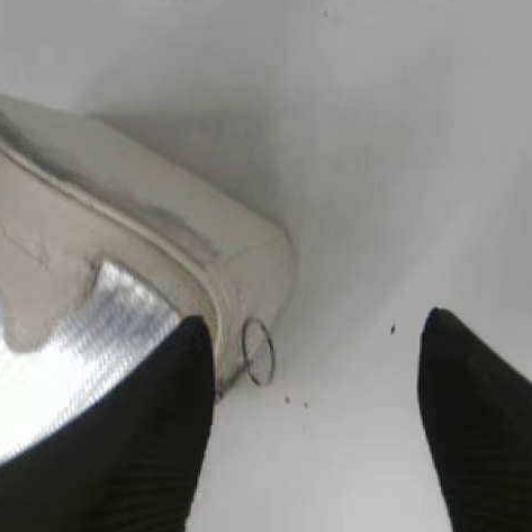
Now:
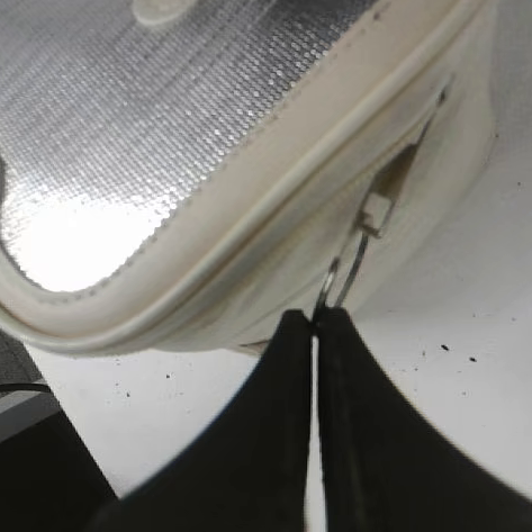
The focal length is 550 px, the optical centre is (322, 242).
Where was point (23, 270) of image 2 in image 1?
out of view
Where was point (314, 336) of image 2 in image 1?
on the gripper
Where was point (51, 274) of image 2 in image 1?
out of view
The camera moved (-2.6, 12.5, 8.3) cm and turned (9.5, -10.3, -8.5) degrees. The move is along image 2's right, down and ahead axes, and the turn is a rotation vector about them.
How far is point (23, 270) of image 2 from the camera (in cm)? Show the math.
In image 1: out of view, so can't triangulate
Depth by eye ≈ 12.4 cm
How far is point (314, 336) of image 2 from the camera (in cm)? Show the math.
In image 1: it moves with the camera, so can't triangulate
Depth by eye ≈ 10.7 cm
